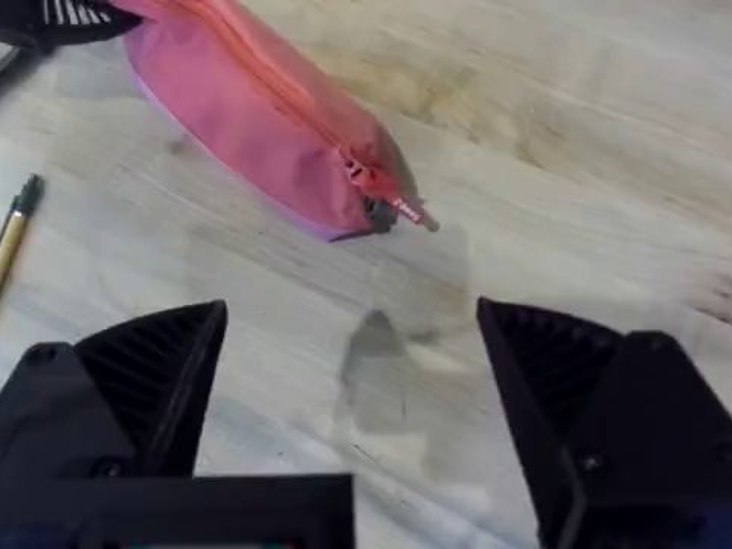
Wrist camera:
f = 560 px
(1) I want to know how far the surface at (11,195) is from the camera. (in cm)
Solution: Roughly 43.4 cm.
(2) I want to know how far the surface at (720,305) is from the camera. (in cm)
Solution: Roughly 34.1 cm.
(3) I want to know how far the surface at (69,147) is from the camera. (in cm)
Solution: Roughly 42.7 cm.
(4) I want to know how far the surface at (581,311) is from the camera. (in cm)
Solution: Roughly 35.5 cm.
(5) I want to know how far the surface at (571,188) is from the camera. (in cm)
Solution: Roughly 36.0 cm.
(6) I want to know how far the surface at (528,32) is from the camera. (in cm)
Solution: Roughly 37.1 cm.
